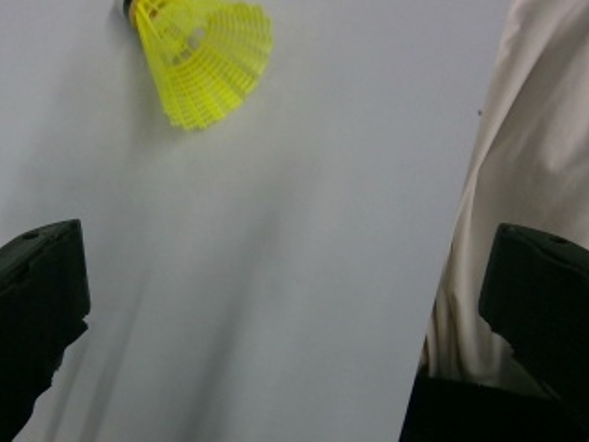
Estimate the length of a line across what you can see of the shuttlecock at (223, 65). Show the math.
True span ≈ 5.9 cm
Endpoints: (148, 65), (265, 65)
Span in pixels = 265 - 148 = 117 px
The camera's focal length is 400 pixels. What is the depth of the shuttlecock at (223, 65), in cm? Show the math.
Depth = focal length × true span / span in pixels = 400 × 5.9 / 117 = 20.2 cm
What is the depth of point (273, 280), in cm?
20.9
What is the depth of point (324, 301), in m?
0.209
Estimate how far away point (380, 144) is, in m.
0.220
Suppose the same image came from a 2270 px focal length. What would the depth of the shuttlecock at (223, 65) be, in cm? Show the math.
Depth = focal length × true span / span in pixels = 2270 × 5.9 / 117 = 114.5 cm
